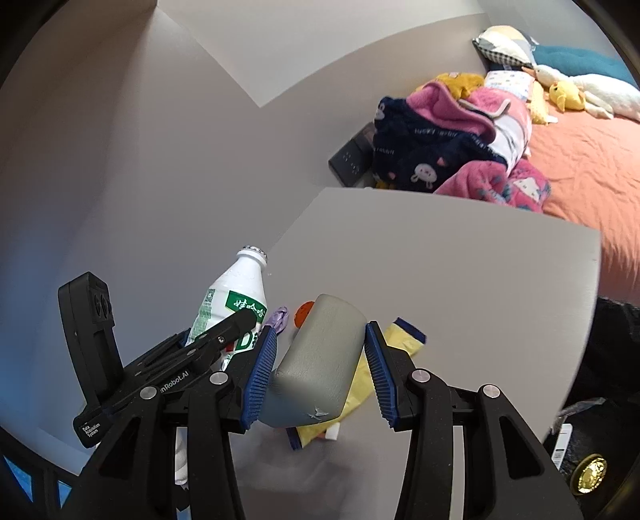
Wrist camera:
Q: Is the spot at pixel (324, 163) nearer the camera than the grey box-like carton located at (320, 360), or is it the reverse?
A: the grey box-like carton located at (320, 360)
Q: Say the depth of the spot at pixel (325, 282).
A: 333mm
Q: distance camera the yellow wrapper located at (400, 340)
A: 206mm
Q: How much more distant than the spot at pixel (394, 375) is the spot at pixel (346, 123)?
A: 412mm
